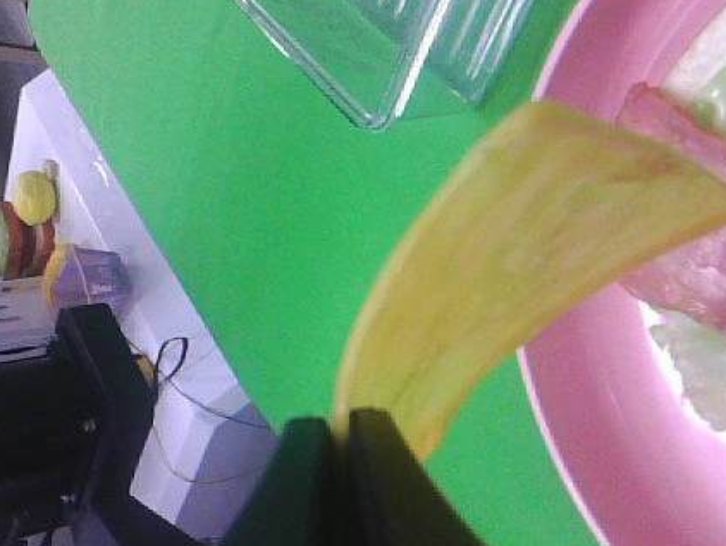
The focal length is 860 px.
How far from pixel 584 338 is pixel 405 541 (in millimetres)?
180

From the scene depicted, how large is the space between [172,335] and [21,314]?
12.01 inches

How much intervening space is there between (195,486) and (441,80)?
0.817 meters

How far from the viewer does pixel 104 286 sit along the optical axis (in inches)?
40.94

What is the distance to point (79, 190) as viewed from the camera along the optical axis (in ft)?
3.801

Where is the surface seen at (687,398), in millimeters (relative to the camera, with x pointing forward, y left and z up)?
(242, -88, -34)

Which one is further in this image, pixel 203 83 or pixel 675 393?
pixel 203 83

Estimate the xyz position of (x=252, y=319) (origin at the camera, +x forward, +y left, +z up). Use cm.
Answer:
(43.1, 5.6, -2.3)

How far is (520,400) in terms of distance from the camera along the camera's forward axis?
0.300 meters

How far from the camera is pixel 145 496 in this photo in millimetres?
1100

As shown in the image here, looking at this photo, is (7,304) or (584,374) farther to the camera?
(7,304)

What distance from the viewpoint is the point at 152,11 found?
0.479 meters

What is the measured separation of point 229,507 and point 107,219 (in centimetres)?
40.6

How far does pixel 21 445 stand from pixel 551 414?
33.6cm

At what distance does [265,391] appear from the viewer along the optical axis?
1.407 feet

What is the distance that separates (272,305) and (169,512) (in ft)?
2.359

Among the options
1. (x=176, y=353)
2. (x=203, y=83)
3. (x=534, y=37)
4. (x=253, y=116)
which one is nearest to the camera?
(x=534, y=37)

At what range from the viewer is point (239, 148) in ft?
1.392

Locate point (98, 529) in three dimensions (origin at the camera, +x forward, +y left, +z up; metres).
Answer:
(0.522, 0.161, -0.156)

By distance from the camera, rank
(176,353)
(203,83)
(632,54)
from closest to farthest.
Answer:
(632,54)
(203,83)
(176,353)

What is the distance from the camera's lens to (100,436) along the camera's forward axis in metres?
0.491

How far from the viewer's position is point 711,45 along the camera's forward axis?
0.690 feet

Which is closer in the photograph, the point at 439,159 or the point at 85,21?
the point at 439,159
